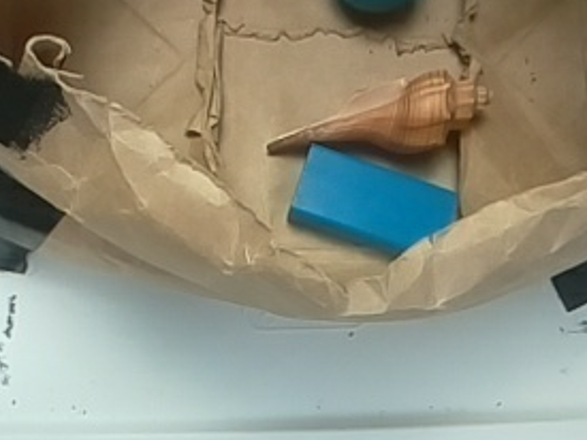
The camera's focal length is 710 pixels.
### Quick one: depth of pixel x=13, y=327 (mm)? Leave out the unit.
271

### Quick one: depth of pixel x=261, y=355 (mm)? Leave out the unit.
279

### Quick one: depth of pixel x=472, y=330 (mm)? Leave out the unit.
291

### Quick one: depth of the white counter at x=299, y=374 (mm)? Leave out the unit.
279

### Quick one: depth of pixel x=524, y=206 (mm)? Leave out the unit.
173

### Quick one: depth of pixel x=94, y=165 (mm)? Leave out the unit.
168

